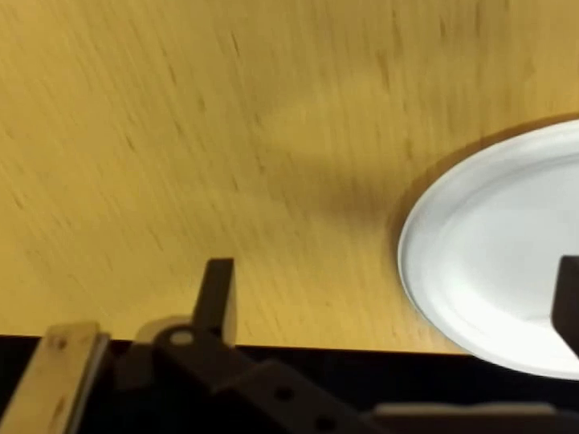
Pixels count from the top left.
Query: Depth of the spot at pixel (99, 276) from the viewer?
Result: 39.3 centimetres, roughly.
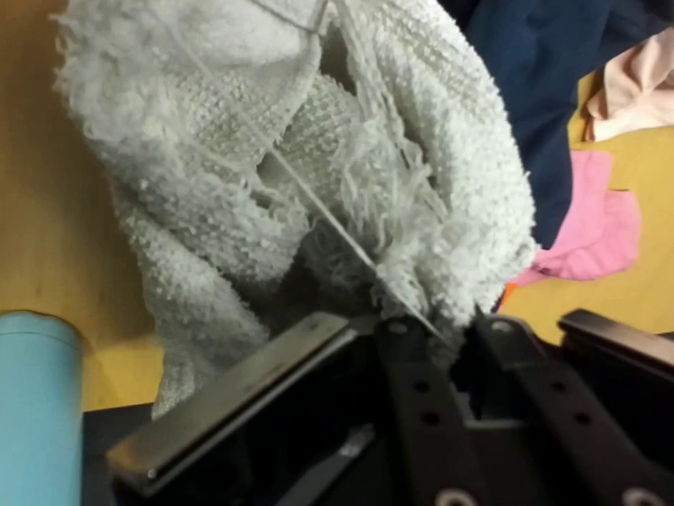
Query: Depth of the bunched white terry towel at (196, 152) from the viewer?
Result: 13.3 centimetres, roughly.
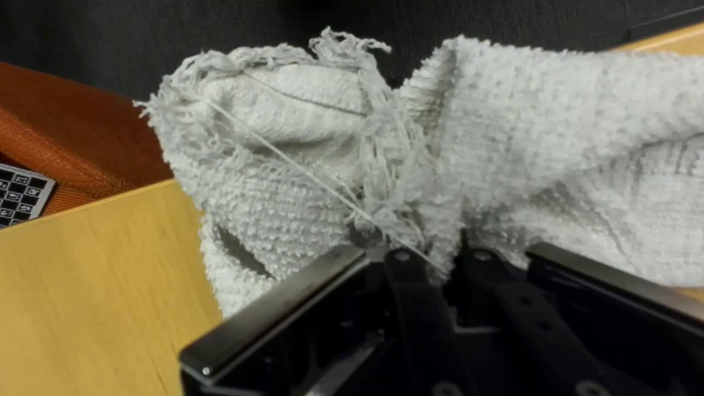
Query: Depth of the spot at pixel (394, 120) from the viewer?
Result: 14.5 centimetres, roughly.
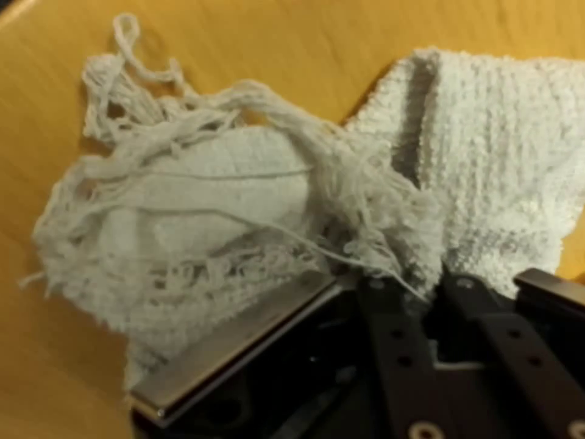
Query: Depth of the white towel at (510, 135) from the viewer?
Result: 13.2 centimetres, roughly.
